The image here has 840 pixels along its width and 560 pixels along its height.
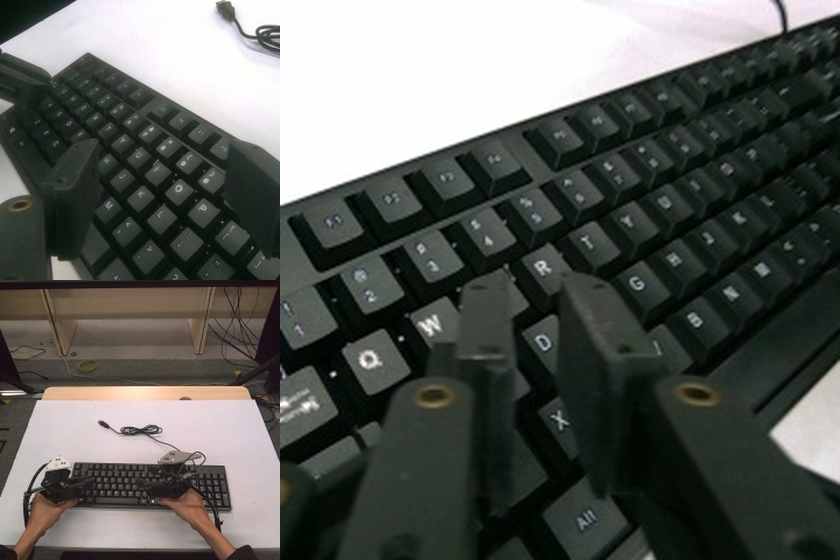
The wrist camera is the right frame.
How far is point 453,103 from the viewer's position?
0.203 meters

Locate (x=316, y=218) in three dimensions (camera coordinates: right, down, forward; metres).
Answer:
(-0.066, -0.017, 0.130)

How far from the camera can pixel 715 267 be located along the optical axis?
0.176m

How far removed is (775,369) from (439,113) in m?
0.151

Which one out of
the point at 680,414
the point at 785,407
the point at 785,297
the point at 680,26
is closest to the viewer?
the point at 680,414

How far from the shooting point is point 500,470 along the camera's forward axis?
7.4cm

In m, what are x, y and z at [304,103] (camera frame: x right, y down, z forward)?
(-0.095, -0.066, 0.177)

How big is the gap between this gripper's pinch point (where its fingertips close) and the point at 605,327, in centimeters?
3.3

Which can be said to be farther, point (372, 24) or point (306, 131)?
point (372, 24)

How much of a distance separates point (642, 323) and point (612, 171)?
0.056m

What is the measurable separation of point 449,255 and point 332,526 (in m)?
0.088

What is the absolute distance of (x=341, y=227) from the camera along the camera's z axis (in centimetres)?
13.1

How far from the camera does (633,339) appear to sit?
8.1 cm

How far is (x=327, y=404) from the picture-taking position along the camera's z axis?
0.358 feet

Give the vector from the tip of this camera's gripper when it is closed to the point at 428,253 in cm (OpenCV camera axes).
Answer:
(-3.2, -1.4, 2.4)

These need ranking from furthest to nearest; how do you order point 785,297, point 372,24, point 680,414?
point 372,24 > point 785,297 > point 680,414

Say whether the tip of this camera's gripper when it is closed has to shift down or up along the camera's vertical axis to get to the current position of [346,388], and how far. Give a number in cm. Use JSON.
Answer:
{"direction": "down", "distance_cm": 2.0}

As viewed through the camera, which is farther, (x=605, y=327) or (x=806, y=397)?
(x=806, y=397)

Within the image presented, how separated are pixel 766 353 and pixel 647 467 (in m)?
0.104

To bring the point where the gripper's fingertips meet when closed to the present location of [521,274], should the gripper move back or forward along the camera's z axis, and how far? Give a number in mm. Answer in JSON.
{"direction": "forward", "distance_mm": 35}

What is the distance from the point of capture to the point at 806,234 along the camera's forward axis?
19.9cm

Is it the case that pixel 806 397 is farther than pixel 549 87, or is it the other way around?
pixel 549 87

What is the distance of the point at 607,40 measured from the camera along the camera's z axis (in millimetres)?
265

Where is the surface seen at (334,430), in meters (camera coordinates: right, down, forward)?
(-0.051, 0.034, 0.109)

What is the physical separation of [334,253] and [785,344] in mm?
139

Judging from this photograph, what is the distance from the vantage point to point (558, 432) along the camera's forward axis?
126 mm

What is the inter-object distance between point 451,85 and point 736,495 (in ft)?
0.646
